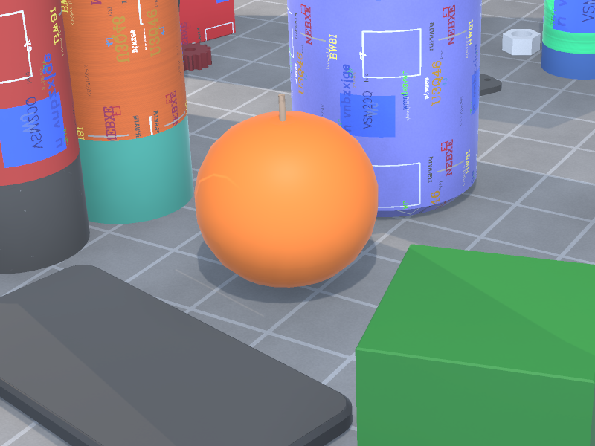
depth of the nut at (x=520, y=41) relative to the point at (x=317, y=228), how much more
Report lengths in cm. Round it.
27 centimetres

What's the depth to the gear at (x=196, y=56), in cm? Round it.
73 centimetres

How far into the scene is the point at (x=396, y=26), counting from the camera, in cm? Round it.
50 centimetres

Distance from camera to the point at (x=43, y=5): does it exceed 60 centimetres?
no

